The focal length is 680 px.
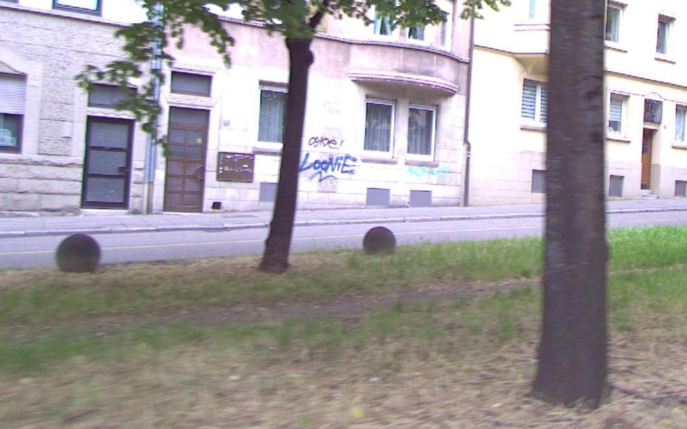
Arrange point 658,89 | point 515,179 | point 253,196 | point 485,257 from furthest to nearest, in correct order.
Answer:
1. point 658,89
2. point 515,179
3. point 253,196
4. point 485,257

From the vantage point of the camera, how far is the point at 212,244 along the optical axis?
11557mm

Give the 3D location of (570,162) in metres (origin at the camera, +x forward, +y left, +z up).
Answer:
(3.29, -1.13, 0.24)

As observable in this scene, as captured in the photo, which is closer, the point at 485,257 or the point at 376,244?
the point at 485,257

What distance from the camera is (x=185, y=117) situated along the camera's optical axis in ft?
59.1

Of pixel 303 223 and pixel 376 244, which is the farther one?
pixel 303 223

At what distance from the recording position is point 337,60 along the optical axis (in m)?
19.5

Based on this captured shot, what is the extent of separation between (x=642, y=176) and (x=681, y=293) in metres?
21.8

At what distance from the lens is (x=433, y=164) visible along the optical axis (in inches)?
831

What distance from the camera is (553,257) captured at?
3474 mm

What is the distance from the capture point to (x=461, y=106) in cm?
2139

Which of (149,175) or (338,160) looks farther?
(338,160)

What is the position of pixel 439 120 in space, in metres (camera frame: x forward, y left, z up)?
(21.04, -3.02, 2.82)

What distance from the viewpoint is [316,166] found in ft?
63.8

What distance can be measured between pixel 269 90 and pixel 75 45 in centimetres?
504

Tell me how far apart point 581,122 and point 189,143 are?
15803 millimetres

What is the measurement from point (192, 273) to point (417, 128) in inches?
580

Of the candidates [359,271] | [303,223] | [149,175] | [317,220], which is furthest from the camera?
[149,175]

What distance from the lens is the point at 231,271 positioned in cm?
798

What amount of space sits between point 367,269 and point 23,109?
11.7 metres

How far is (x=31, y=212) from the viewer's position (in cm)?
1644

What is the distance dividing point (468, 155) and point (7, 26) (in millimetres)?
12973

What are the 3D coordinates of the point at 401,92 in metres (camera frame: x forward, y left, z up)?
(20.43, -1.78, 3.54)
